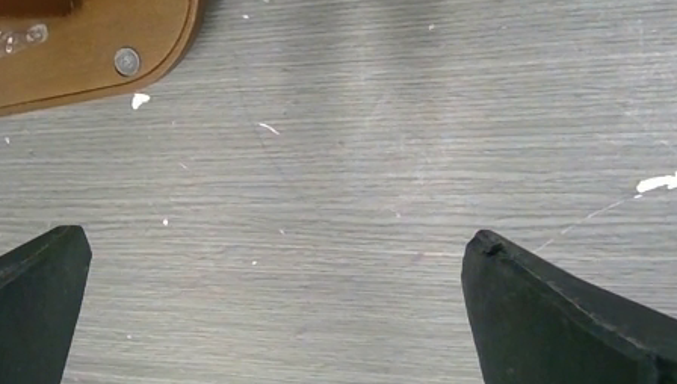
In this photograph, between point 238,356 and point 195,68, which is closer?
point 195,68

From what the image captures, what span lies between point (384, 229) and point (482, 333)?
16.6 centimetres

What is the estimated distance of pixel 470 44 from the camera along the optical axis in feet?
0.881

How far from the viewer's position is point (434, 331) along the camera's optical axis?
321 mm

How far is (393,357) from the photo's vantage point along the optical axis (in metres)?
0.331

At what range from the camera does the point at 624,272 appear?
0.292 meters

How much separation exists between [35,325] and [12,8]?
6.23 inches

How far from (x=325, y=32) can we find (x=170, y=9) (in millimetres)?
66

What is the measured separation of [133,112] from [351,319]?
147mm

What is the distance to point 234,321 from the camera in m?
0.342

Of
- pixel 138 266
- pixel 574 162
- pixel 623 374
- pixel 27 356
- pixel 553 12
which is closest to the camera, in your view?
pixel 623 374

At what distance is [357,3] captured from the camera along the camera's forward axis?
0.270 metres

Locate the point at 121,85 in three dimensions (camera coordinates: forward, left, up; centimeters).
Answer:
(27.3, 9.4, 4.6)

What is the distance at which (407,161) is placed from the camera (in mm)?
292

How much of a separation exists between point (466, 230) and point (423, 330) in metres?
0.056

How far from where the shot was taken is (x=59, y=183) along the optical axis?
332 millimetres

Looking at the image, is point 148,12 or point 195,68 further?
point 195,68

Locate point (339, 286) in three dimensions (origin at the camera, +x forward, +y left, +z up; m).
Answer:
(0.321, 0.000, -0.046)

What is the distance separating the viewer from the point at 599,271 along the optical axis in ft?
0.964

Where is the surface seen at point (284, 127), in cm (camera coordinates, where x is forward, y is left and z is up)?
(29.7, 2.5, 2.9)

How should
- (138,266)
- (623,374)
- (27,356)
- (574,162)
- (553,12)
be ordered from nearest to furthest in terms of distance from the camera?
(623,374)
(27,356)
(553,12)
(574,162)
(138,266)

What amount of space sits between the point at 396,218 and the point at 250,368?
0.120 m

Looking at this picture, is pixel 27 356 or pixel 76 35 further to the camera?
pixel 76 35
